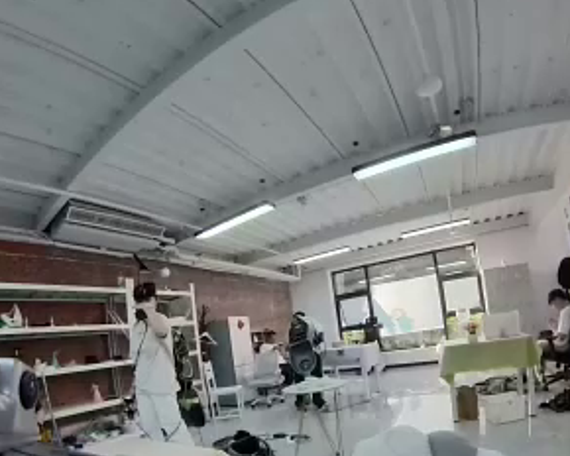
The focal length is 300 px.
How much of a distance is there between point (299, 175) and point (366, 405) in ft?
9.831

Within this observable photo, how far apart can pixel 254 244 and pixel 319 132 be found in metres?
2.996

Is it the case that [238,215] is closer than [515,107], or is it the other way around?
[515,107]

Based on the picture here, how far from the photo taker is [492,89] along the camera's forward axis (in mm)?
2290

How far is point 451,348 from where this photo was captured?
7.453ft

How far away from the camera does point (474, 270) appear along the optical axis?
462.9 cm

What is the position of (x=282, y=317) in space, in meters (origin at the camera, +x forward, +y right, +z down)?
(5.874, -0.084, 1.788)

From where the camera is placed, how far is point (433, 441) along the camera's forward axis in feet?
3.148

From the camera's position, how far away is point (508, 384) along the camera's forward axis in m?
2.570

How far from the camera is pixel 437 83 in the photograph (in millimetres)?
1953

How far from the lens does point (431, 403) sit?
9.086 ft

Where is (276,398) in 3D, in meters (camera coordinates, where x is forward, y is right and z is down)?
(4.345, -0.205, 2.749)

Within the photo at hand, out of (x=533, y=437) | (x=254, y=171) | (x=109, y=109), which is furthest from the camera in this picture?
(x=254, y=171)

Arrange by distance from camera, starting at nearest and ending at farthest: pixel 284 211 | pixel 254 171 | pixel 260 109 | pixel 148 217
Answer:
pixel 260 109
pixel 254 171
pixel 148 217
pixel 284 211

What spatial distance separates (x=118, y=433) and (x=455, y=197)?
5601 millimetres

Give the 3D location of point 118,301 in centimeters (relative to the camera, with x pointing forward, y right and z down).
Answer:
(371.6, -224.0, 86.2)

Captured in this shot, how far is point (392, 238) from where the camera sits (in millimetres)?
5056

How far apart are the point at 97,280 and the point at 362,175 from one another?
3.535m

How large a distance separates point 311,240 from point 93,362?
3814mm

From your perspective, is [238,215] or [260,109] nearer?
[260,109]

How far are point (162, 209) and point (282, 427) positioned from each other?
3.111 metres

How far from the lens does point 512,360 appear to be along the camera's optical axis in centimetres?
193.8

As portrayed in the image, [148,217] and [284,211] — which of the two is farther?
[284,211]
